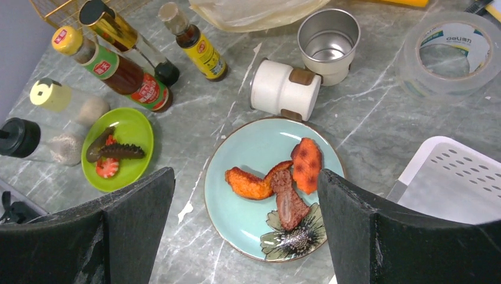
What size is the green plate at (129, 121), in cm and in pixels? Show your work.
Physical size: about 15.2 cm
Edges: (98, 189), (137, 110)
Size in pixels = sqrt((137 - 98)^2 + (189 - 110)^2) = 88 px
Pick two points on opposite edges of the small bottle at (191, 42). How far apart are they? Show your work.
Physical size: about 3.5 cm
Edges: (183, 50), (202, 33)
Size in pixels = sqrt((202 - 183)^2 + (50 - 33)^2) = 25 px
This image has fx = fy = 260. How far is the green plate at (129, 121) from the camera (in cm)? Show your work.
Depth = focal length * physical size / size in pixels = 260 * 15.2 / 88 = 44.9 cm
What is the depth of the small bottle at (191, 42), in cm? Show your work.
Depth = focal length * physical size / size in pixels = 260 * 3.5 / 25 = 36.4 cm
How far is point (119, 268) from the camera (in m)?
0.09
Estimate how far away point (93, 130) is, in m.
0.47
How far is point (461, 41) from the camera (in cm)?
34.2
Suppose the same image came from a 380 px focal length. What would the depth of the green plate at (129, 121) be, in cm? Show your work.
Depth = focal length * physical size / size in pixels = 380 * 15.2 / 88 = 65.6 cm
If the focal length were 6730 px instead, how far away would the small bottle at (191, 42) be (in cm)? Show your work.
Depth = focal length * physical size / size in pixels = 6730 * 3.5 / 25 = 942.2 cm
